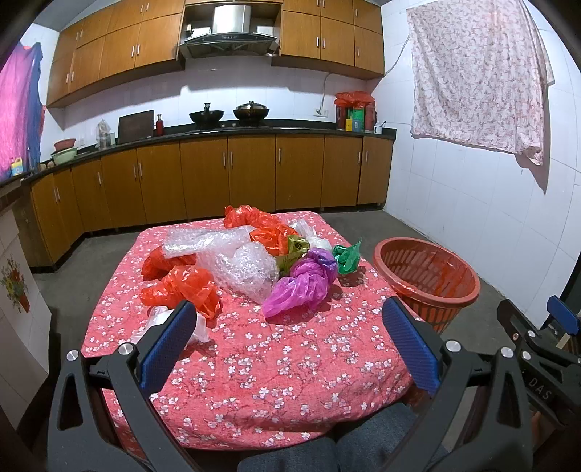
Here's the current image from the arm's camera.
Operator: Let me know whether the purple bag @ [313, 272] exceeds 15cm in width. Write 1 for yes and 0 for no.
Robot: 0
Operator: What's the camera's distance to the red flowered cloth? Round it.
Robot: 21cm
